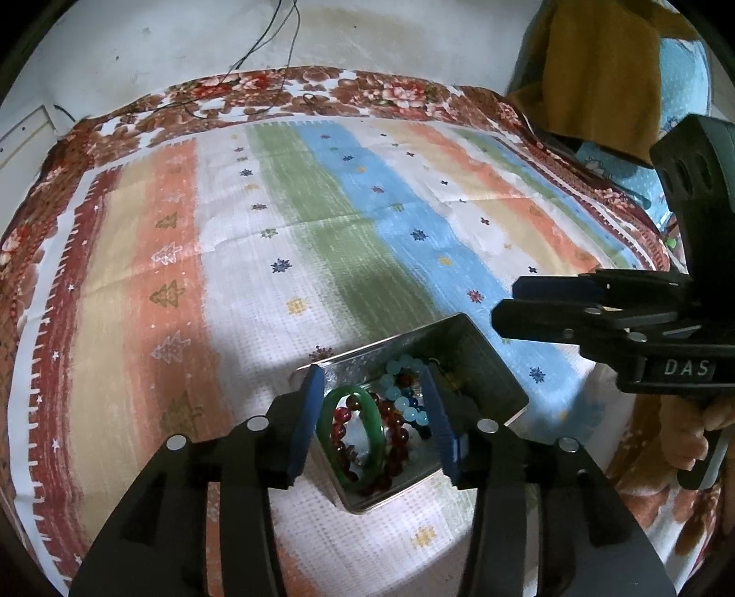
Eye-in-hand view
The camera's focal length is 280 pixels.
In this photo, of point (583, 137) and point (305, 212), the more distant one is point (583, 137).
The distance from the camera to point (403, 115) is 765 millimetres.
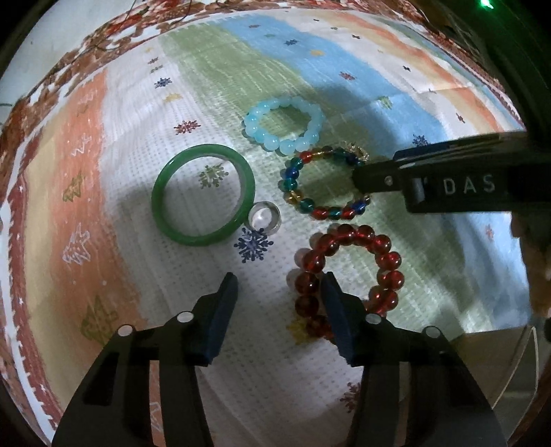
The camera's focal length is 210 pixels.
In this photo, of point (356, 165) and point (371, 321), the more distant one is point (356, 165).
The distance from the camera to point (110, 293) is 107 millimetres.
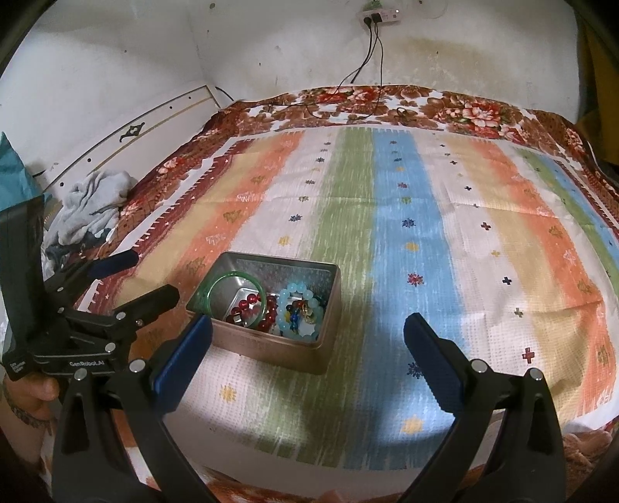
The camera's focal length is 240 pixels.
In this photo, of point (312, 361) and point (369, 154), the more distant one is point (369, 154).
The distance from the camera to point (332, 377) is 214 millimetres.
